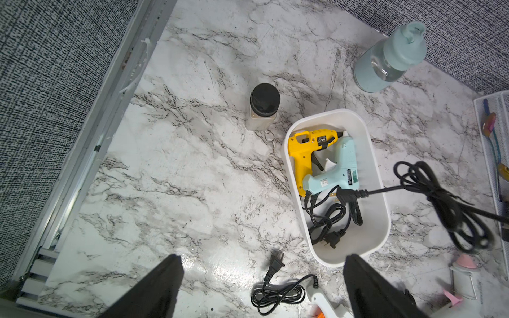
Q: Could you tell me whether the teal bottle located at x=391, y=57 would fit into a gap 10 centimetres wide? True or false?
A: True.
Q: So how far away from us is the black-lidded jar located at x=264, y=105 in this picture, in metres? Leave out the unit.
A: 0.249
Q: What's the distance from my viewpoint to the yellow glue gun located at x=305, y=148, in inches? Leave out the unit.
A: 13.0
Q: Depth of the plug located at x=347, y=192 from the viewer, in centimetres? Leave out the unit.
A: 32.3
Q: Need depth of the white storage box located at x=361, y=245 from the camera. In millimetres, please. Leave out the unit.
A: 338
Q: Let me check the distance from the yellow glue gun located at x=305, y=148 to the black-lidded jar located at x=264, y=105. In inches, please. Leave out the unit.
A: 4.8
